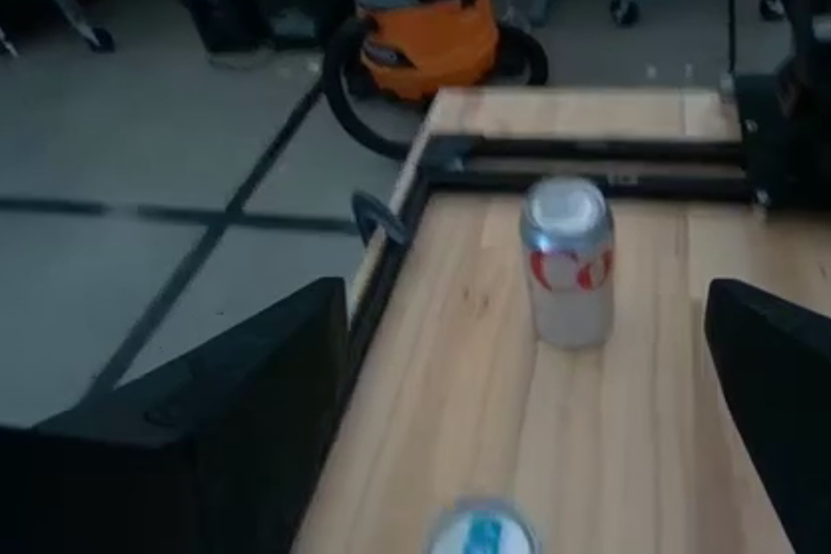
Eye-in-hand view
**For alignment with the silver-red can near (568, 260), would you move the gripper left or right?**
right

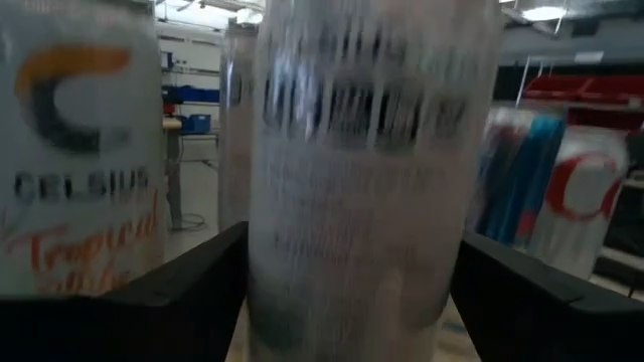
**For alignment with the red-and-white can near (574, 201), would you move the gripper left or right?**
right

